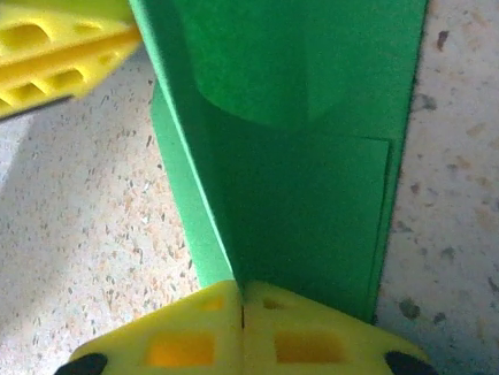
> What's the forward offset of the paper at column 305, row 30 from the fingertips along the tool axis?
30 millimeters
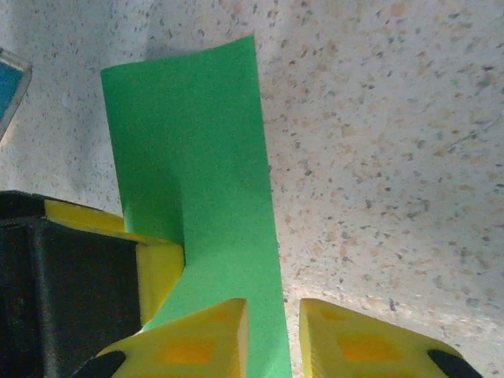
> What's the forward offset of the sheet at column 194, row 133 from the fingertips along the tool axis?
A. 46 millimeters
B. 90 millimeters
B.
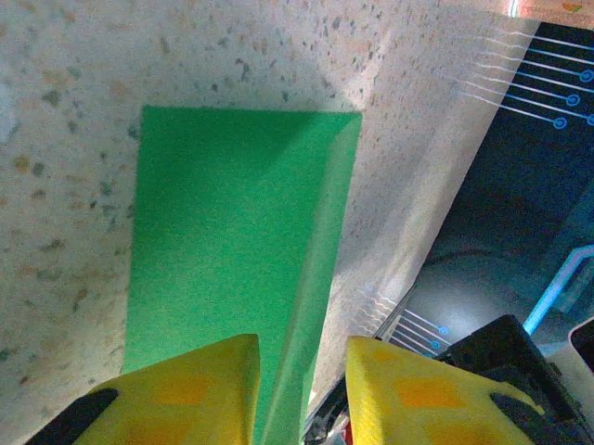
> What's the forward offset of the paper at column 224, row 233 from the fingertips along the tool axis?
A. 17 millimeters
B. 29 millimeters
A.
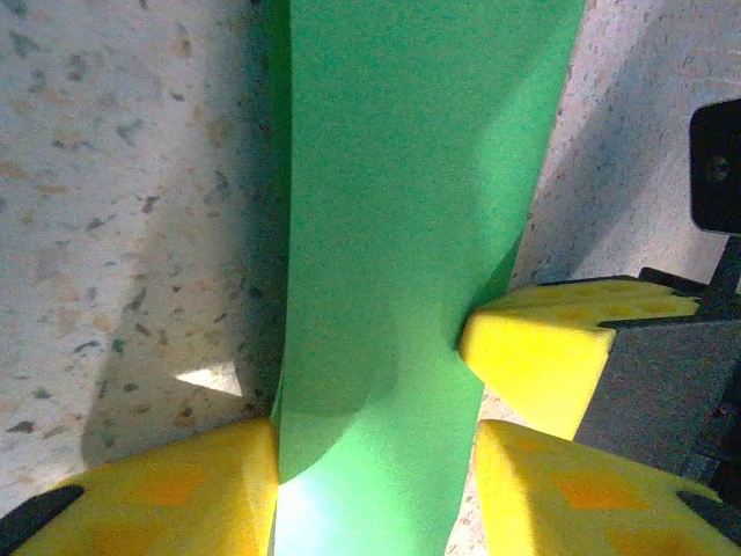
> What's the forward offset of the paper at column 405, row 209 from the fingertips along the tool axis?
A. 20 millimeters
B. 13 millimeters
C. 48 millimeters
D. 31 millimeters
D.
